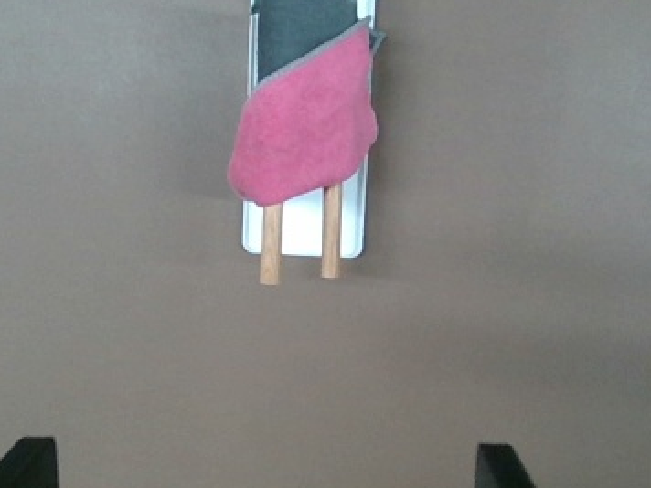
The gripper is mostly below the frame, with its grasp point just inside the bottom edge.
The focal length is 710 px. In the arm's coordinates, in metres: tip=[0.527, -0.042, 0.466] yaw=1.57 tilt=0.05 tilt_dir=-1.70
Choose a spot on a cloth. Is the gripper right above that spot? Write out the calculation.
Cloth: at (304, 136)
Going straight down, the gripper lands at: (324, 257)
Error right in the picture: about -0.011 m
Error up in the picture: about 0.091 m
Picture right, in the arm's axes = (cos(yaw), sin(yaw)) = (cos(1.57), sin(1.57)) = (0.001, 1.000)
Picture up, in the arm's axes = (-sin(yaw), cos(yaw)) = (-1.000, 0.001)
Move = error right * picture right + error up * picture up = -0.011 * (0.001, 1.000) + 0.091 * (-1.000, 0.001) = (-0.091, -0.011) m
Target = tip + move = (0.527, -0.042) + (-0.091, -0.011) = (0.436, -0.053) m
Distance to move = sqrt((-0.091)^2 + (-0.011)^2) = 0.092 m
Lined up (within 0.02 m)? 0.092 >= 0.02, so no
